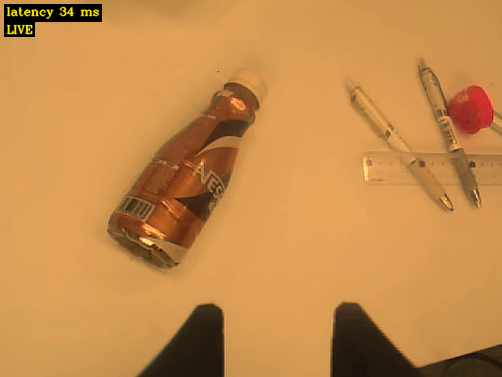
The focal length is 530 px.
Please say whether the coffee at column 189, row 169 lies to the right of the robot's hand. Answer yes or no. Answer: no
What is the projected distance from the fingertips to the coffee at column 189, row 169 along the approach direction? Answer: roughly 9.8 inches
